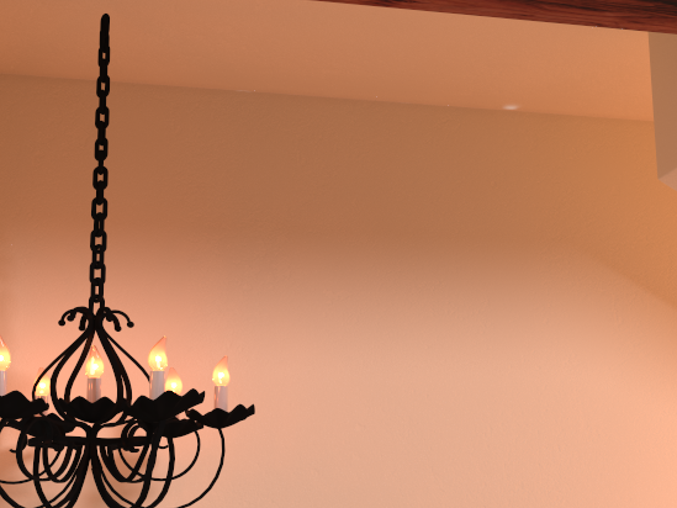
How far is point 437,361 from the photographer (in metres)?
2.70

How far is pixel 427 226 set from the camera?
2.80m

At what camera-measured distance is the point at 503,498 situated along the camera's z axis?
2647mm

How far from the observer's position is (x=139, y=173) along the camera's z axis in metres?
2.69

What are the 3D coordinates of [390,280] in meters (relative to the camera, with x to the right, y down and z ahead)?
(0.13, 0.07, 2.74)

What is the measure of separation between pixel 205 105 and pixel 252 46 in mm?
277

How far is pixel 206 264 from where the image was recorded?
2661 mm

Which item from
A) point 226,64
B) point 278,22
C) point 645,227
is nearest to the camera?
point 278,22

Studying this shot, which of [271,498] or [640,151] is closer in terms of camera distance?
[271,498]

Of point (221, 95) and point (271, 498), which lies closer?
point (271, 498)

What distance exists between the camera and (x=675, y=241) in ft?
9.59

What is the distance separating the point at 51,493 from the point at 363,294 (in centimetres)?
88

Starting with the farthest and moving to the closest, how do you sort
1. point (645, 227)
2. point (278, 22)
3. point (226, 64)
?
1. point (645, 227)
2. point (226, 64)
3. point (278, 22)

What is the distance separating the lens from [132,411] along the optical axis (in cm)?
189

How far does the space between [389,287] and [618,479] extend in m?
0.76

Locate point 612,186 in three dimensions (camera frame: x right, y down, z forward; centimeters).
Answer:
(73, -18, 293)

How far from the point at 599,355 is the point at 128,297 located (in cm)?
120

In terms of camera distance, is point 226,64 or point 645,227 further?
point 645,227

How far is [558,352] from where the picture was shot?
277cm

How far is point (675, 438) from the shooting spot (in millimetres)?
2772

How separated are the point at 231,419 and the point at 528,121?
1291 millimetres

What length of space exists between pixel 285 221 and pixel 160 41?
516 mm

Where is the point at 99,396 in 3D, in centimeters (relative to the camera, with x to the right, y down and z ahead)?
(-46, 27, 210)
